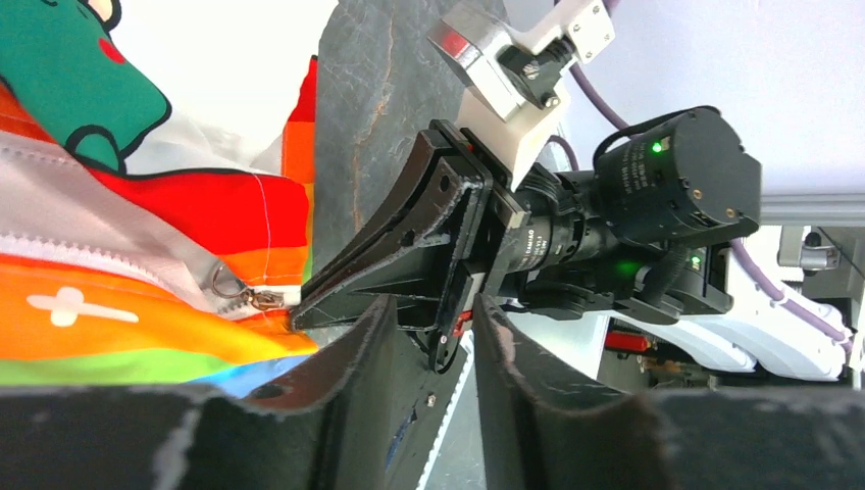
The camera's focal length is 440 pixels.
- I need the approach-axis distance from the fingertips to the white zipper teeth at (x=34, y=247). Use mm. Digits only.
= 23
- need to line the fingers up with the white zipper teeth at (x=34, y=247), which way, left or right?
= left
